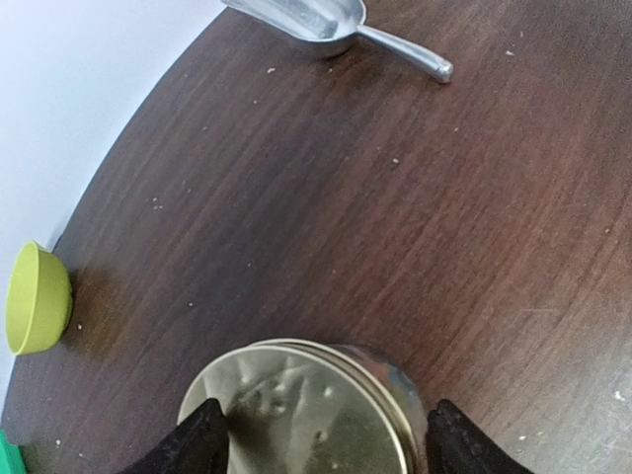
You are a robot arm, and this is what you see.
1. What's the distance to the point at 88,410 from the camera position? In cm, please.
21.5 cm
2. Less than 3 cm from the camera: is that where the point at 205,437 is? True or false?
false
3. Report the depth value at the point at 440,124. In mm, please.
166 mm
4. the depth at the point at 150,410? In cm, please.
18.8 cm
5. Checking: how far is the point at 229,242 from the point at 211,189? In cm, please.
4.6 cm
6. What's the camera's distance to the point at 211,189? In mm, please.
217 mm
